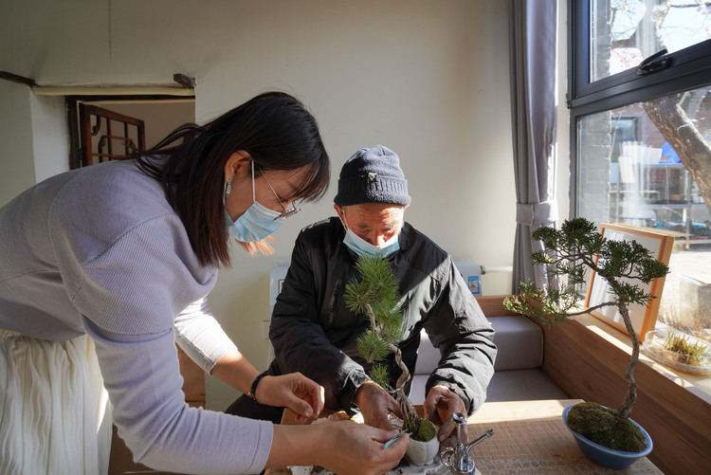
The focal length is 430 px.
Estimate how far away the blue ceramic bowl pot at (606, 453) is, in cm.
96.9
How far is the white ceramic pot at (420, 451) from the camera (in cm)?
95.3
